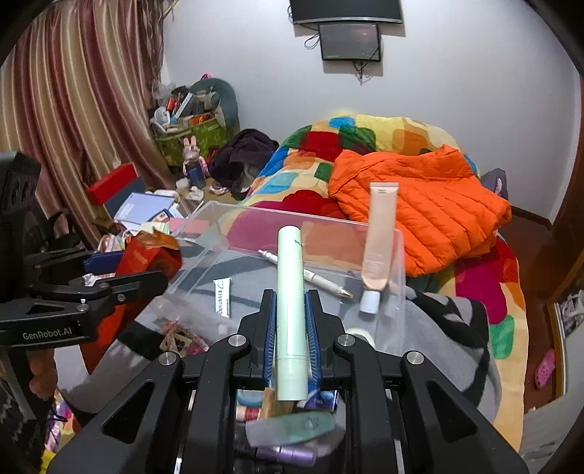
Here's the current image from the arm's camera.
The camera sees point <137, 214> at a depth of 76.2 centimetres.
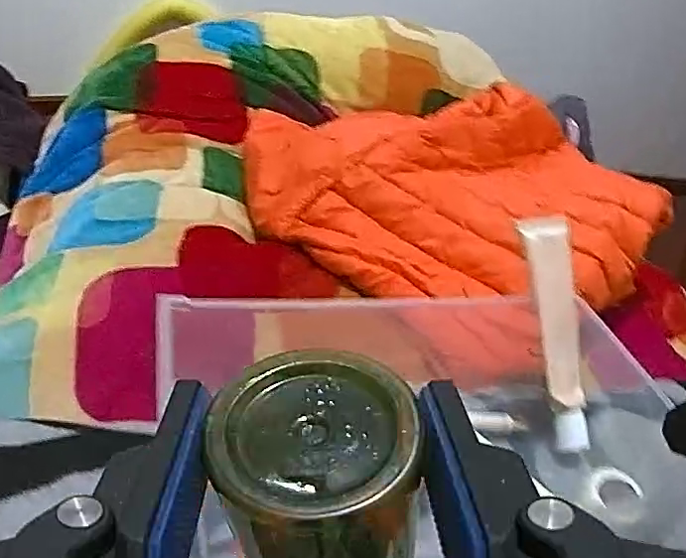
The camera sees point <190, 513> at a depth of 9.2 centimetres.
